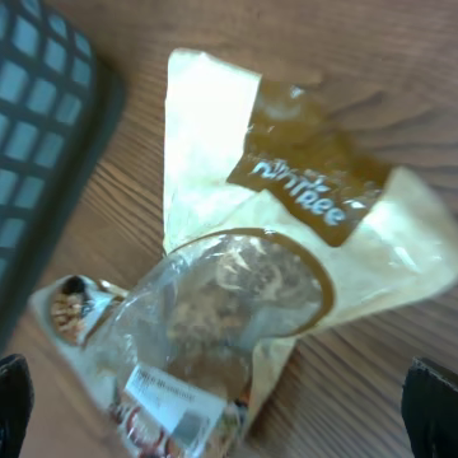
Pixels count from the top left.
**Would the gripper have to move left or right to meet the packet?**
I'd say right.

**how much further does the gripper need to advance to be level with the packet
I need it in centimeters. Roughly is fine.**
Something like 9 cm.

